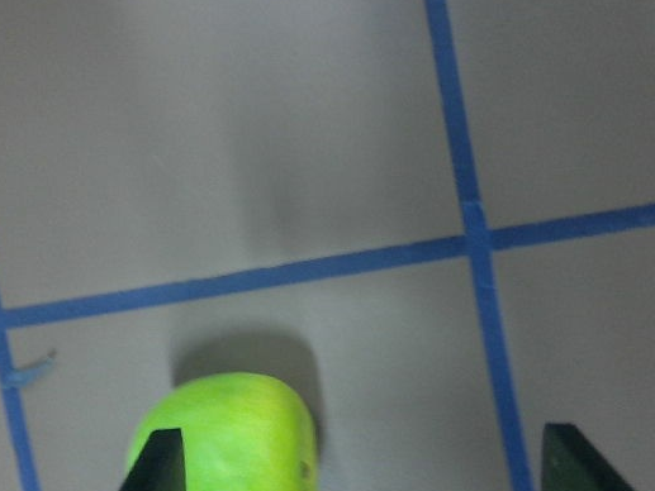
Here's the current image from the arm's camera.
**Question:** Find the distance between the point at 496,472 and the camera.
a. 0.278 meters
b. 0.564 meters
**Answer:** a

**Question:** At what distance from the camera does the point at 19,432 appear?
a. 0.598 meters
b. 0.293 meters
**Answer:** b

**Question:** I want to know how far the point at 19,432 is from the point at 636,186.
a. 1.193 meters
b. 0.317 meters
c. 0.493 meters
d. 0.767 meters
**Answer:** b

**Question:** How far is the point at 241,56 located from the point at 454,487?
a. 0.399 meters
b. 0.226 meters
c. 0.128 meters
d. 0.072 meters
**Answer:** b

